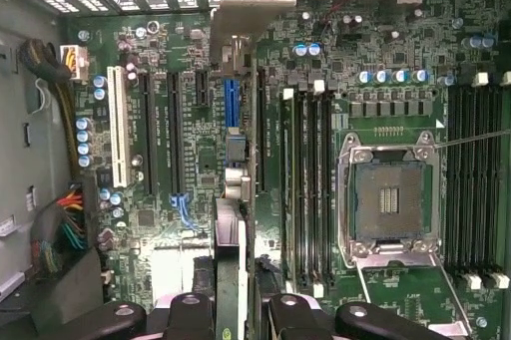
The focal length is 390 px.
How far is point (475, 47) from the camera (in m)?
0.279
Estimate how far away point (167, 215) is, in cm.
29.5
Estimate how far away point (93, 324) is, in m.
0.092
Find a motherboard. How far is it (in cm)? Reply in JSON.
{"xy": [373, 102], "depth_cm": 28.6}
